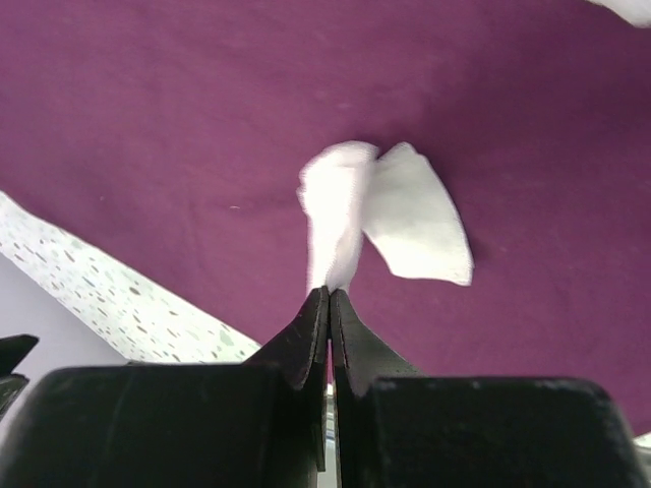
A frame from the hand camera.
Question: Does pixel (476, 181) appear closer to the camera than pixel (230, 348) in this picture?
[A] Yes [B] No
Answer: [A]

Question: Taking depth into account, what's the distance between pixel (215, 146) and pixel (476, 181)?
[A] 13.9 cm [B] 4.2 cm [C] 25.2 cm [D] 7.7 cm
Answer: [A]

Question: What's the camera depth reading for pixel (69, 211)?
[A] 39.3 cm [B] 178.7 cm [C] 83.8 cm
Answer: [A]

Question: Which is further off, pixel (249, 96) or pixel (215, 146)?
[A] pixel (249, 96) [B] pixel (215, 146)
Answer: [B]

